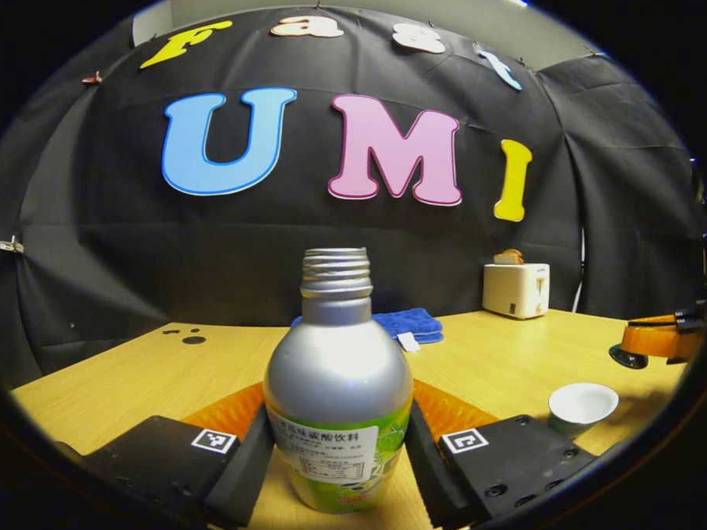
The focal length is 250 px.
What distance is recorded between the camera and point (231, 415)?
0.086m

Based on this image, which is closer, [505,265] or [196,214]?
[196,214]

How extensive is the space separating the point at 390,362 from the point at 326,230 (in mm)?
474

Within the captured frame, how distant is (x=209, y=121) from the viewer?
42.1cm

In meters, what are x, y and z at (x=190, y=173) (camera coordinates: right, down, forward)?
(-0.360, -0.233, 0.434)

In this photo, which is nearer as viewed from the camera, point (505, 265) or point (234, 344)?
point (234, 344)

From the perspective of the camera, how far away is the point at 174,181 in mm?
429

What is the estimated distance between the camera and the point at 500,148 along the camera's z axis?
0.623m

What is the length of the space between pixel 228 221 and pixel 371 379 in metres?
0.520

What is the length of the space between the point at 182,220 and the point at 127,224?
17.9 centimetres

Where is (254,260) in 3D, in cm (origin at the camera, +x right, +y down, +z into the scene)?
(-21.9, -1.1, 52.1)

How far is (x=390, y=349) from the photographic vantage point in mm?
95

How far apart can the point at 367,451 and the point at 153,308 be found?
658 mm

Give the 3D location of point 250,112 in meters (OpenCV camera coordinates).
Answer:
(-0.232, -0.402, 0.439)

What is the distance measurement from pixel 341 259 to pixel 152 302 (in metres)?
0.644

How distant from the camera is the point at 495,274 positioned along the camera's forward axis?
68.0cm

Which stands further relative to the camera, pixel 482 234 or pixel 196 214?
pixel 482 234

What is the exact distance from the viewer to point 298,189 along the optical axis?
1.665 feet

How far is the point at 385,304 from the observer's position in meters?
0.618

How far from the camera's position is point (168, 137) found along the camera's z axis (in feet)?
1.323

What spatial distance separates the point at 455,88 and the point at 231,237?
831mm
